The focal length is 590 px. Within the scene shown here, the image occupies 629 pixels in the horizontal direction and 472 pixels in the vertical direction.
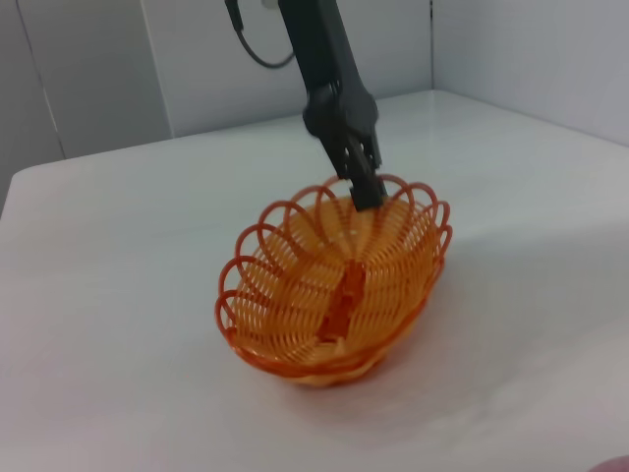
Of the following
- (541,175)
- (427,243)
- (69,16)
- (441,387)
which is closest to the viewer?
(441,387)

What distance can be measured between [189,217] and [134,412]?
0.260m

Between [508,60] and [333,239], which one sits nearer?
[333,239]

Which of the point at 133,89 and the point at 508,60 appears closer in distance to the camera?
the point at 508,60

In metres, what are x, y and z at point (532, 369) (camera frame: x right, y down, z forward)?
(0.108, 0.068, 0.308)

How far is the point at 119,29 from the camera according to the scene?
99.7 centimetres

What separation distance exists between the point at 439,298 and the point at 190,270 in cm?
18.9

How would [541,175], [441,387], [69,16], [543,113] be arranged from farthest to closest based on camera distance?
[69,16]
[543,113]
[541,175]
[441,387]

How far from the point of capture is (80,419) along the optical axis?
12.25 inches

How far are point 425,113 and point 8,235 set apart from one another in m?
0.511

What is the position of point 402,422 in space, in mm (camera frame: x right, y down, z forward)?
(39, 88, 283)

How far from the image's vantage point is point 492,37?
0.741 metres

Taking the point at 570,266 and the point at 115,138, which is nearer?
the point at 570,266

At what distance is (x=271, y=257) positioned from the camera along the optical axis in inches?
14.91

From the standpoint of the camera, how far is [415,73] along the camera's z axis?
884 mm

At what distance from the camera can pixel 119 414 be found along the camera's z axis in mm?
312

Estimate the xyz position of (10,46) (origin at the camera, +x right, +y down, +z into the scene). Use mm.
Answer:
(-506, -311, 978)

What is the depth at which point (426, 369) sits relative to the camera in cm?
31.6

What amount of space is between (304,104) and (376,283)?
1.764 ft

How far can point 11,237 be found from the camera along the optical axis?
1.796 feet

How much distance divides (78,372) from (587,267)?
32.3 cm

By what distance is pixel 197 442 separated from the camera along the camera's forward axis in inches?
11.27

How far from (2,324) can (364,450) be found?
0.907ft
